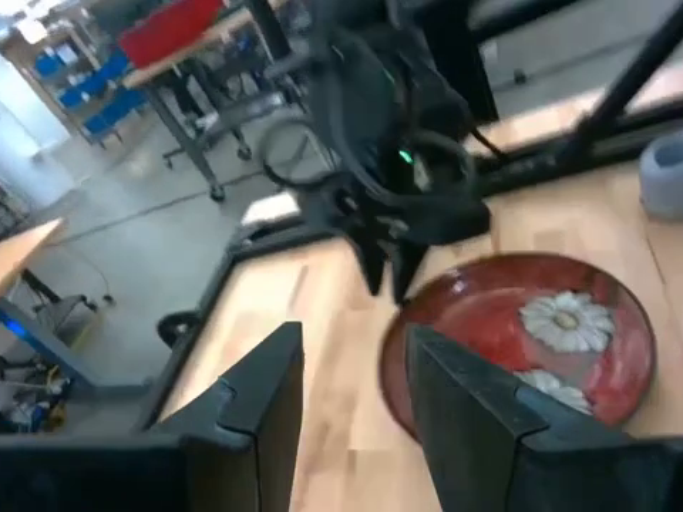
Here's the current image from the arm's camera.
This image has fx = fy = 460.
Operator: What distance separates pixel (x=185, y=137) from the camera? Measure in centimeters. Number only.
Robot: 316.7
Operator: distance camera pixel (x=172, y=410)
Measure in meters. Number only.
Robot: 0.557
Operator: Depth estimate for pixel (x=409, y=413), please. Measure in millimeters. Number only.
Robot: 390
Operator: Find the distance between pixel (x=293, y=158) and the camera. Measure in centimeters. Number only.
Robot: 327.1
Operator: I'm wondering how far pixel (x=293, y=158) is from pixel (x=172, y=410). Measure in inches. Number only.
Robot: 112.5
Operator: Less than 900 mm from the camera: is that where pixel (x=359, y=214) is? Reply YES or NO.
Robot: YES
